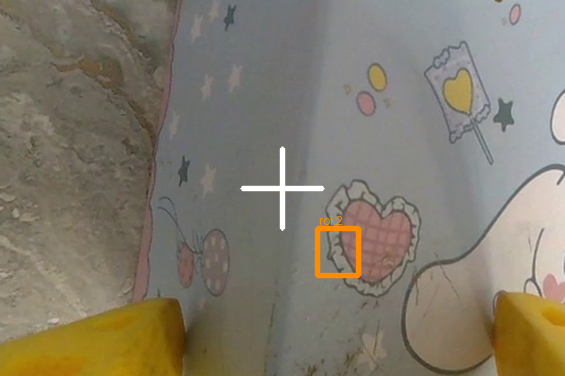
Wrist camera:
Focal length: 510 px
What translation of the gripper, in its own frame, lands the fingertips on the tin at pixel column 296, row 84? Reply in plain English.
The arm brings its fingertips to the tin at pixel column 296, row 84 by translating the gripper 0.6 cm to the left, 4.6 cm up and 0.2 cm forward.
